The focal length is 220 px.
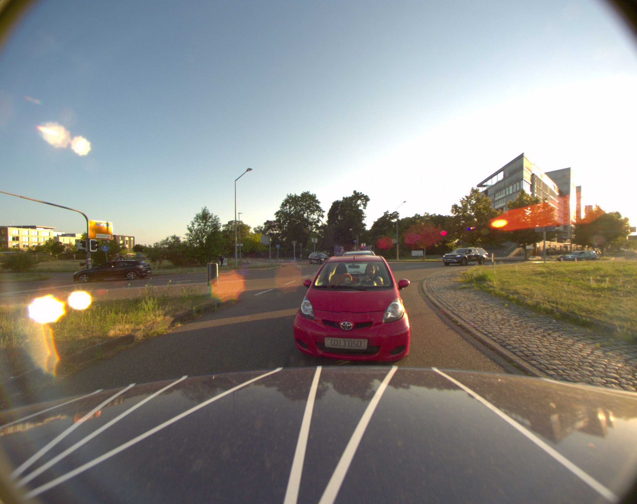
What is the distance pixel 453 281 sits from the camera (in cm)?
1066

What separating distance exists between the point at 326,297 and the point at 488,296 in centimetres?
635

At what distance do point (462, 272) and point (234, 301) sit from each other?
46.1 ft

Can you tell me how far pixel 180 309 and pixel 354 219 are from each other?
4438cm

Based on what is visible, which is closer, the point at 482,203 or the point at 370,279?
the point at 370,279

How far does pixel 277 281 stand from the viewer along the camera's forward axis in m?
13.6

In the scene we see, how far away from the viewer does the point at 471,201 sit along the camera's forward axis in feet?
132

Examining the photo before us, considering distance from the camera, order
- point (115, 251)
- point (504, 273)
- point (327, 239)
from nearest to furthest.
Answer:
point (504, 273), point (115, 251), point (327, 239)

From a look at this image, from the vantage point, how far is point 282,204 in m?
68.4

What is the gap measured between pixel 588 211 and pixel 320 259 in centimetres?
6648

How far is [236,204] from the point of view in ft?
78.7

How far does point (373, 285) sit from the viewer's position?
4.46m

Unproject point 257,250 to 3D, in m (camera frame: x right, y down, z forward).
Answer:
(-20.93, -1.19, 74.75)

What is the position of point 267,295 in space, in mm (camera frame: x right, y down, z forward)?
(-2129, 1645, 9024)

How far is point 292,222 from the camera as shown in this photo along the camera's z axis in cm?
6631

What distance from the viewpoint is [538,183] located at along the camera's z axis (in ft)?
238

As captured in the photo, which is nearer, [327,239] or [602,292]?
[602,292]

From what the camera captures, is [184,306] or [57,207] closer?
[184,306]

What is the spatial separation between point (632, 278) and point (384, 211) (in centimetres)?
6961

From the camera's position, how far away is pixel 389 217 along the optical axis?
252 ft

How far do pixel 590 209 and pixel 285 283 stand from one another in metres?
86.4

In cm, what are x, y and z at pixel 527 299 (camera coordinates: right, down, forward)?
(572, 123, 616)

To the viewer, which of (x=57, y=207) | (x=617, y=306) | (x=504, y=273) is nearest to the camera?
(x=617, y=306)
